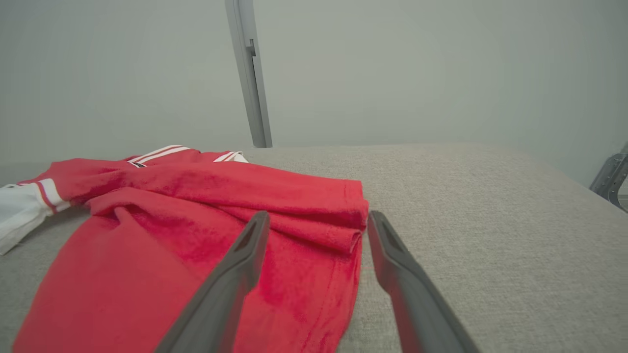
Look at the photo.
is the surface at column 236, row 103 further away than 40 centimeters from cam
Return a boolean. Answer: true
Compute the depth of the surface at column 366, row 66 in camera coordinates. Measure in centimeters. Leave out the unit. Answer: 56.8
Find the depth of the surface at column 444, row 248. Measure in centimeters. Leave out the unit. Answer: 18.6
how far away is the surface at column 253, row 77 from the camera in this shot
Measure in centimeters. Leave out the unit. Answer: 61.7
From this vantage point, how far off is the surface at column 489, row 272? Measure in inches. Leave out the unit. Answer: 6.6
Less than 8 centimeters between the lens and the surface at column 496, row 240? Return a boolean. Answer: false
